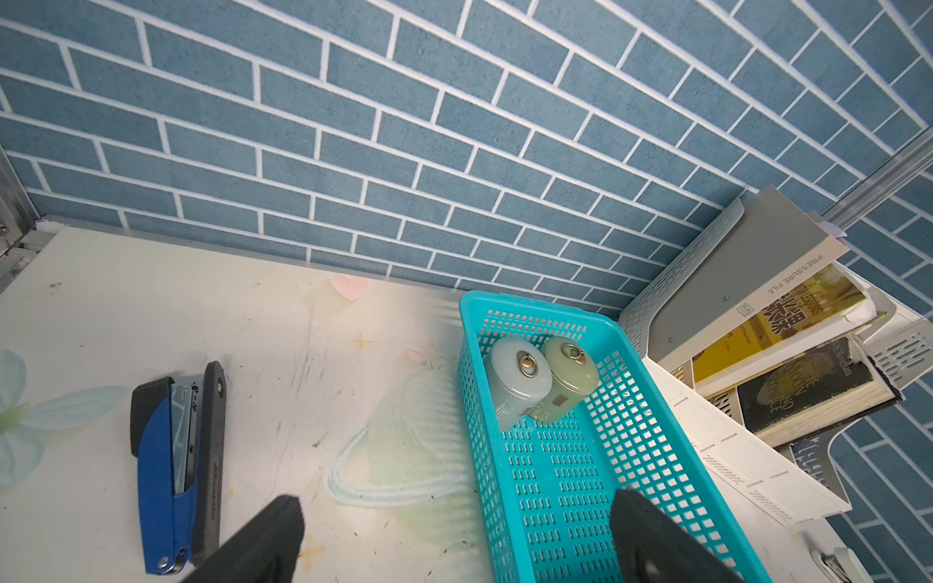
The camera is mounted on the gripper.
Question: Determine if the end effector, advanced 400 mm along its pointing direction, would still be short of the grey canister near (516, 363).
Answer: No

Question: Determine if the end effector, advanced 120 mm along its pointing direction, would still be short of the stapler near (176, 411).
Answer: Yes

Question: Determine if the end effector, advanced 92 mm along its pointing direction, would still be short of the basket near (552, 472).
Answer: Yes

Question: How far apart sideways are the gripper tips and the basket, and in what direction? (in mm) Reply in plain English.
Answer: It comes to 120 mm to the right.

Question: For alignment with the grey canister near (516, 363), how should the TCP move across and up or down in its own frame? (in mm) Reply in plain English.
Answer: The gripper should go 68 mm to the right and 125 mm down.

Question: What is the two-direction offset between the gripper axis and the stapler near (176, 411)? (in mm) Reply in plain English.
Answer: The in-plane displacement from the gripper axis to the stapler near (176, 411) amounts to 242 mm to the left and 110 mm down.

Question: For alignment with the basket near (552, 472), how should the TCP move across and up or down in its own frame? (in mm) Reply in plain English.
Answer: To line the gripper up with the basket near (552, 472) in its own frame, it should move 120 mm to the right and 262 mm down.

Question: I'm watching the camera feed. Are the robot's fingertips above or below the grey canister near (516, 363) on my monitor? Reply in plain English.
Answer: In the image, the robot's fingertips are below the grey canister near (516, 363).

